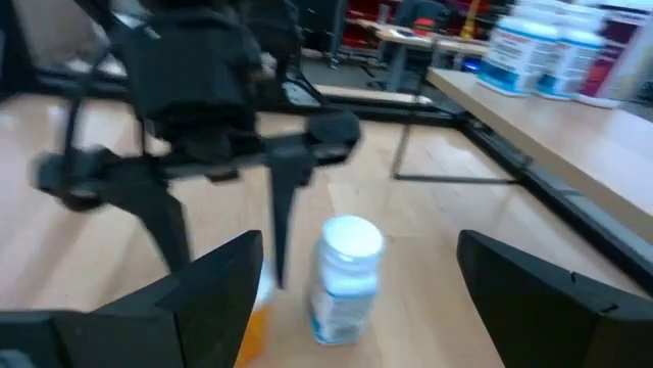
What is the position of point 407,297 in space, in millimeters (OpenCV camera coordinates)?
(67, 95, 276)

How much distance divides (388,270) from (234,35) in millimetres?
231

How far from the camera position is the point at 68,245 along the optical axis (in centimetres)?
26.4

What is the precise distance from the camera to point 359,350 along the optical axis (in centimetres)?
23.1

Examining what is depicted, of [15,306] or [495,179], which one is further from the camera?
[495,179]

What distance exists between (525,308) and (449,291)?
0.233 meters

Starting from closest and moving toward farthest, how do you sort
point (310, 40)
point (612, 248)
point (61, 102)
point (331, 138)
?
point (331, 138)
point (612, 248)
point (61, 102)
point (310, 40)

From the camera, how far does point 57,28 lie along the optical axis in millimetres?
2477

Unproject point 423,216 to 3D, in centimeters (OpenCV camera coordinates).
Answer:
(11.1, 3.6, 37.9)

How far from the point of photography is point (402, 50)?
2.484 metres

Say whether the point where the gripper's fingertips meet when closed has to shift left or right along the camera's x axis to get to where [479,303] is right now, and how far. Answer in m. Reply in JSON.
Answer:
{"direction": "right", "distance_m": 0.032}

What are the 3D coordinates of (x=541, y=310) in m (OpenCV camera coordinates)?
(0.045, 0.027, 0.069)

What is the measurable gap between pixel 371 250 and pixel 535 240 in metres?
0.275

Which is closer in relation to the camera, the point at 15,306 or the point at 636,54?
the point at 15,306

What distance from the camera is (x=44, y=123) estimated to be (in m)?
0.417

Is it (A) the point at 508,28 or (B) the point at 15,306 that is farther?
(A) the point at 508,28

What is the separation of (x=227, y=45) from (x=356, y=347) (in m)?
0.207

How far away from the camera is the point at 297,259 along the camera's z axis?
11.52 inches

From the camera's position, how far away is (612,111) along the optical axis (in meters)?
0.333

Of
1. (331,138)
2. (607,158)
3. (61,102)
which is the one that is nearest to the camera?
(331,138)

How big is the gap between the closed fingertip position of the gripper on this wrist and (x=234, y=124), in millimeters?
111

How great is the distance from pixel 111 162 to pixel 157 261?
0.379 feet

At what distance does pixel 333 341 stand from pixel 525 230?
0.285m

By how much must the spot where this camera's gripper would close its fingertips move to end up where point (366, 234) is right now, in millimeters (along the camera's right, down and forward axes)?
(14, 13, 99)

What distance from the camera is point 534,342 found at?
0.072 meters

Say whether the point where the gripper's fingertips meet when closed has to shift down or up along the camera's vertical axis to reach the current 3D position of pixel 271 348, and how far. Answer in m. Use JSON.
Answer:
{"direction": "down", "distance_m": 0.092}

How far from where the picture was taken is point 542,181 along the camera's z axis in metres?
0.461
